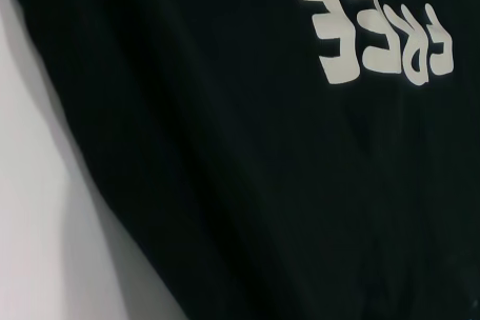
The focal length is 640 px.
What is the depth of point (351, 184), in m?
0.278
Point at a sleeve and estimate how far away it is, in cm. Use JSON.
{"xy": [145, 170], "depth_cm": 19.9}
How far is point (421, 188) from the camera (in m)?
0.329
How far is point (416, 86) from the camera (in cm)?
35.9
